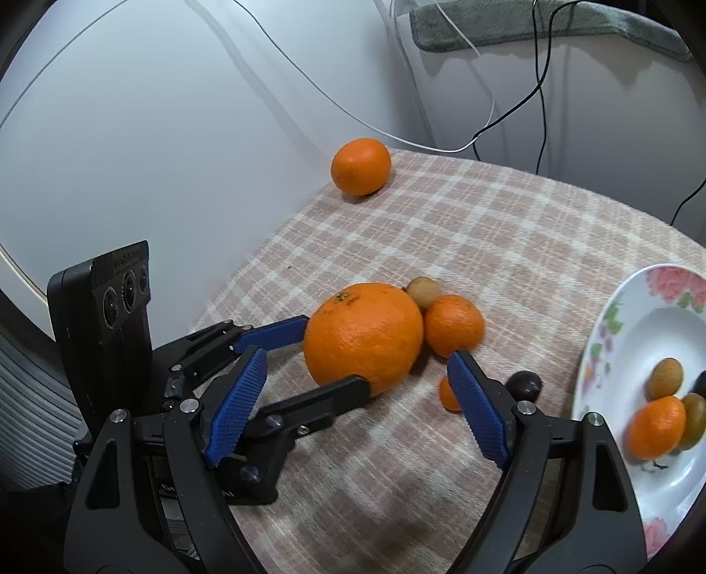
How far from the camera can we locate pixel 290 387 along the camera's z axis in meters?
0.193

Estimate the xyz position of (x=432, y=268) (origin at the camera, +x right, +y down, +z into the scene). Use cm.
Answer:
(6.1, -0.9, 21.0)

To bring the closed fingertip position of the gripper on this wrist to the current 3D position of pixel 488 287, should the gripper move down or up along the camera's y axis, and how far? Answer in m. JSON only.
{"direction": "up", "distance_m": 0.031}

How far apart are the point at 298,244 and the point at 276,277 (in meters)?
0.047

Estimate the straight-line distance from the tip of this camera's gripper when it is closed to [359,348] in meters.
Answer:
0.004

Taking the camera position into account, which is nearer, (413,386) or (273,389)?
(413,386)

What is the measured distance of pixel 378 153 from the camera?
0.281 metres

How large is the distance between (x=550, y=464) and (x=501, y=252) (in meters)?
0.156

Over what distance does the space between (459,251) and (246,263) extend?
251 millimetres

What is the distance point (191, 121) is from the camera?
221 mm

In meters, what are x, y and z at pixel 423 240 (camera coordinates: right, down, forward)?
(0.060, -0.034, 0.232)

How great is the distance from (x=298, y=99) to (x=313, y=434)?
1.200ft

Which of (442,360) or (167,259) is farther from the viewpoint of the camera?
(167,259)

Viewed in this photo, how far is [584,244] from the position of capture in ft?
0.519

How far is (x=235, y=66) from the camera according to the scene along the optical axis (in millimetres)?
221

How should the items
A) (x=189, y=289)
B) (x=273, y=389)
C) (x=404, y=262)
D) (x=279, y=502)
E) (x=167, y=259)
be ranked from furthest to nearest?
(x=189, y=289), (x=167, y=259), (x=404, y=262), (x=273, y=389), (x=279, y=502)

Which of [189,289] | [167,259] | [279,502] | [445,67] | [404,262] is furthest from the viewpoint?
[445,67]

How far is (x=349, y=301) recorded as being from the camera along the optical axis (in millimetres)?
150

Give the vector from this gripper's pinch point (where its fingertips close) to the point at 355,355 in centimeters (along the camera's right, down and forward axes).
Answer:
(-0.1, 0.1, 0.3)

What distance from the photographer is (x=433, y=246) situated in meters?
0.223

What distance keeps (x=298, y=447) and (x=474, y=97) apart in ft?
1.650

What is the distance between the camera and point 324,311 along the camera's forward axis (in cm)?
15.4

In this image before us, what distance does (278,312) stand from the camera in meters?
0.244

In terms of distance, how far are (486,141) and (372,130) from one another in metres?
0.201

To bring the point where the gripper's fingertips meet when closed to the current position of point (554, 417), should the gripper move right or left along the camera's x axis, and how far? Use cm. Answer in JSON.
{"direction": "right", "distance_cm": 6.5}

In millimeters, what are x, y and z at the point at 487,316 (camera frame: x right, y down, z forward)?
(89, 25, 167)
